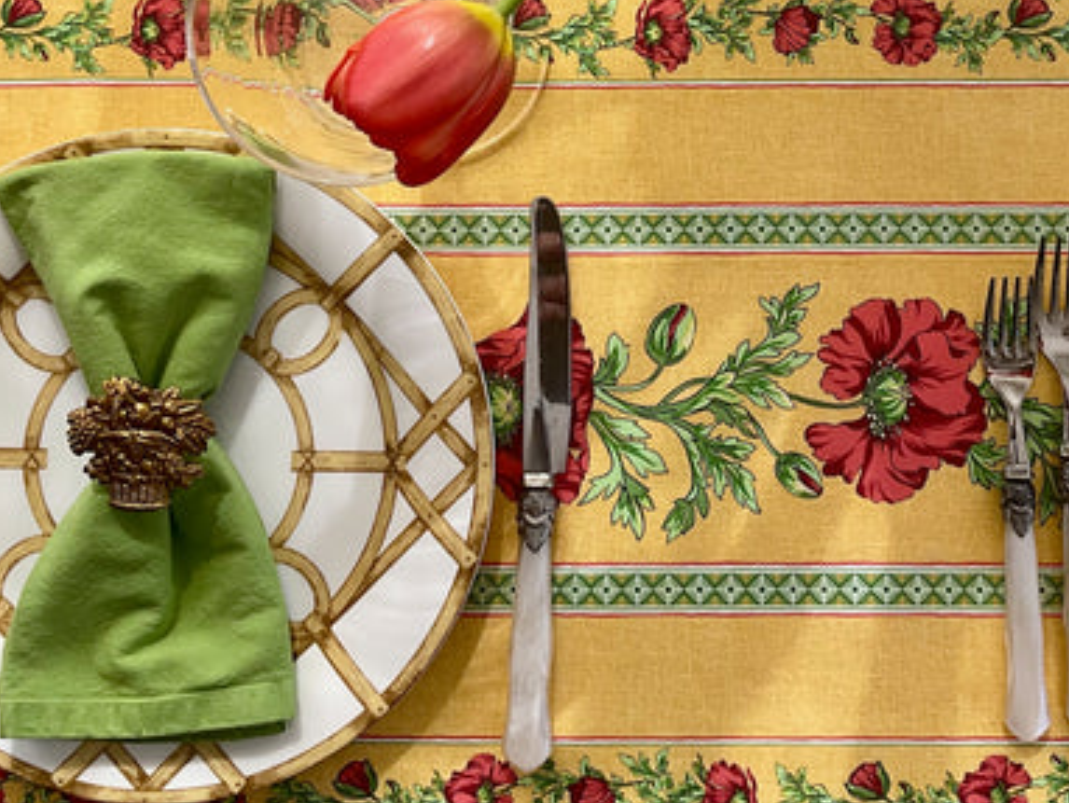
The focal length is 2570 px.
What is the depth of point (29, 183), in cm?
103.2
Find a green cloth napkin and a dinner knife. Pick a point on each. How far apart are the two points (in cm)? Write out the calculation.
Green cloth napkin: pixel (183, 558), depth ≈ 103.1 cm
Dinner knife: pixel (538, 493), depth ≈ 104.1 cm
Offset in the image plane ≈ 14.4 cm
Depth offset = 104.1 − 103.1 = 1.0 cm
Straight-line distance = √(offset in the image plane² + depth offset²) = √(14.4² + 1.0²) = 14.4 cm
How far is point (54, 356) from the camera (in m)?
1.050
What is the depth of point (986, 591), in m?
1.050
